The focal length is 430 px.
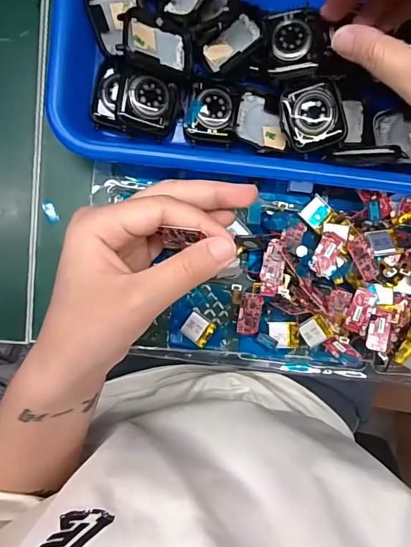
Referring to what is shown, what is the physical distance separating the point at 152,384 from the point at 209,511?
209mm

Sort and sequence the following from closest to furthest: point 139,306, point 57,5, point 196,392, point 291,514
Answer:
point 139,306
point 291,514
point 57,5
point 196,392

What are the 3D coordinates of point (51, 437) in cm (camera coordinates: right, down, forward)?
(-10.1, 10.9, 28.1)

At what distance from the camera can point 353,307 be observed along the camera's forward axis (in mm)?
284

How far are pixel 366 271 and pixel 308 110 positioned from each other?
110mm

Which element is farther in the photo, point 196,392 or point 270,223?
point 196,392

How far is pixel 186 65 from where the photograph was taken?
0.890ft

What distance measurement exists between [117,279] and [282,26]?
180mm

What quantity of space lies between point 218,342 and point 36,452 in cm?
14.0

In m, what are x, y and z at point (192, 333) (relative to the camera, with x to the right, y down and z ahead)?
(-0.009, 0.042, 0.295)

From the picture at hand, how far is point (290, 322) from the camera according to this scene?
0.295 metres

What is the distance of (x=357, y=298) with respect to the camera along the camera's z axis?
0.283m

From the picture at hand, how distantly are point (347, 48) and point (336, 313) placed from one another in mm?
162

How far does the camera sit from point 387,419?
110.6 cm

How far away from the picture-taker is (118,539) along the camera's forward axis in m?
0.216

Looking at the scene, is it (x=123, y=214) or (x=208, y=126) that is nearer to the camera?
(x=123, y=214)

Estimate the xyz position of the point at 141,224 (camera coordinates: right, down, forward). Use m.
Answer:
(-0.031, -0.024, 0.210)

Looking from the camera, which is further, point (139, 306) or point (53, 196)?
point (53, 196)

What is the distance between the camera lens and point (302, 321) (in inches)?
11.73

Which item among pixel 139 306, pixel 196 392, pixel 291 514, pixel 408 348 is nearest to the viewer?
pixel 139 306

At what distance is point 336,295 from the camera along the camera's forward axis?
0.955 feet

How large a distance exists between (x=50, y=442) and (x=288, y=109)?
0.864ft

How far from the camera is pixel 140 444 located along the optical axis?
29.0 centimetres
